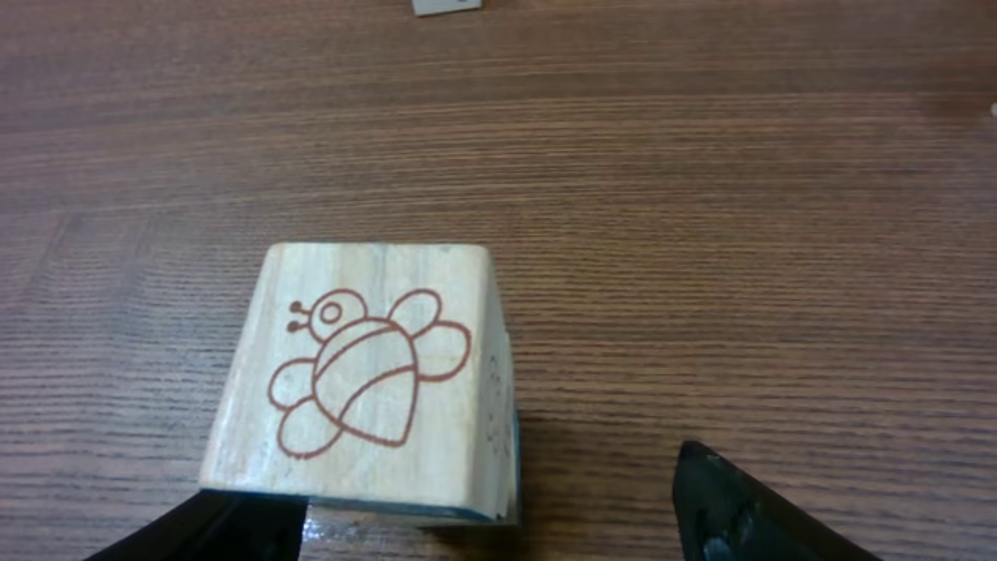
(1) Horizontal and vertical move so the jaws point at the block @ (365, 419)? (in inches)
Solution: left 0.6 inches, then up 1.3 inches
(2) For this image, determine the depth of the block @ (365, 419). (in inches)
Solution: about 2.3 inches
